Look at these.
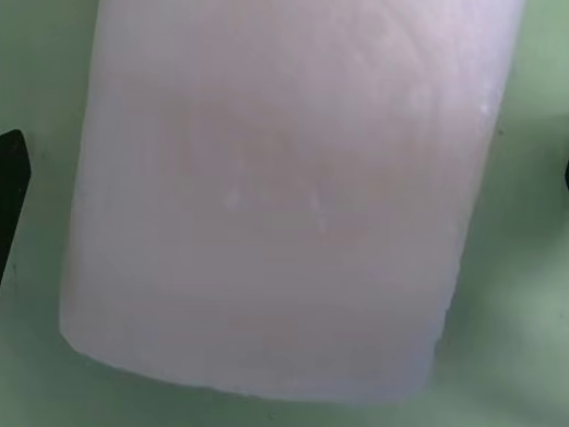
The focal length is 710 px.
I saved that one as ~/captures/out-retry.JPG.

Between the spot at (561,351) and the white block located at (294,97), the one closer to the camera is the white block located at (294,97).
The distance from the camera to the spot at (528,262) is 6 in.
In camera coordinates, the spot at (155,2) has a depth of 4 in.
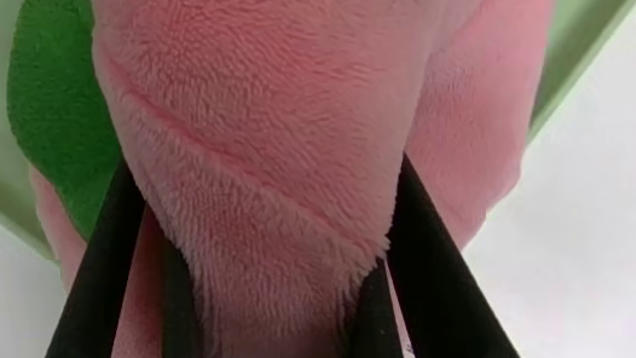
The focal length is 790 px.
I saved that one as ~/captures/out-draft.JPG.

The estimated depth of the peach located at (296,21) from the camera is 4 in.
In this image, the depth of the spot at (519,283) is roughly 10 in.
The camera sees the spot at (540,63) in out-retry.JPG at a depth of 5 in.
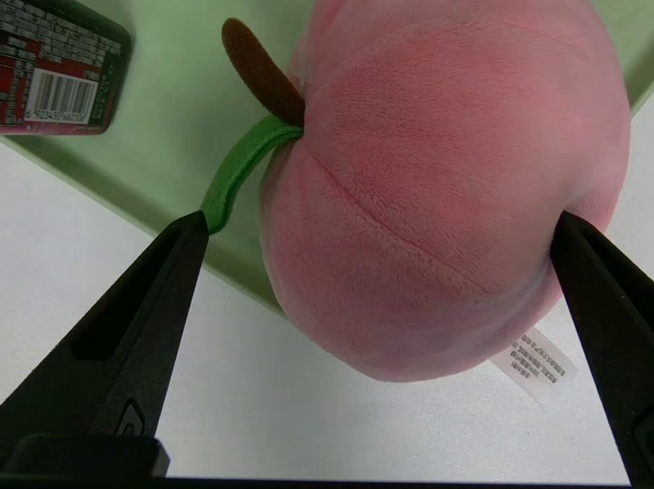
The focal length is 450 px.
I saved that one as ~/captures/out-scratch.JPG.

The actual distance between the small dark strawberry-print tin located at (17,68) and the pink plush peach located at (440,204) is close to 4 in.
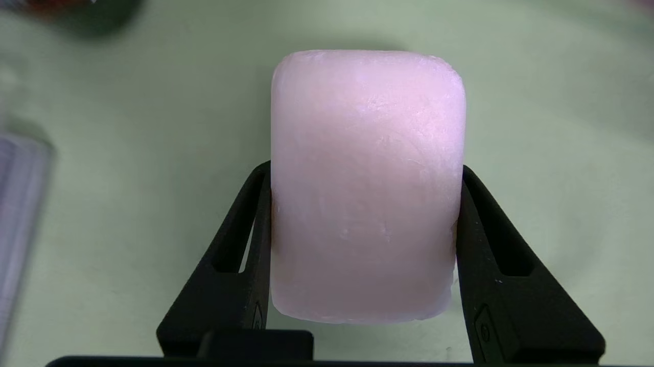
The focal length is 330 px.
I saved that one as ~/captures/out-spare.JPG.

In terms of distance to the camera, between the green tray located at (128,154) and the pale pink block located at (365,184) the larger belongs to the green tray.
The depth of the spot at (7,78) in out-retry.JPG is 5 in.
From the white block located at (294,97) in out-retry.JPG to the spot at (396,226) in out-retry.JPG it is 1 in.
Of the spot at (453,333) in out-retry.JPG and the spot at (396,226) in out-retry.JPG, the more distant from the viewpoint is the spot at (453,333) in out-retry.JPG.
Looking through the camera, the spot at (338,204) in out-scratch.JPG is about 4 in away.
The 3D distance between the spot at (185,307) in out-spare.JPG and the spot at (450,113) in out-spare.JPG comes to 4 in.
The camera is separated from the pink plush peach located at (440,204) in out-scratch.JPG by 4 in.
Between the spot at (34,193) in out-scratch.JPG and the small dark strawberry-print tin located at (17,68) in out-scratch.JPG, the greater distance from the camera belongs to the spot at (34,193) in out-scratch.JPG.
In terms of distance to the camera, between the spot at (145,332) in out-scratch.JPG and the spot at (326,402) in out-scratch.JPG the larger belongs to the spot at (326,402) in out-scratch.JPG.
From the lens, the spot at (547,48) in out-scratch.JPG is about 4 in away.
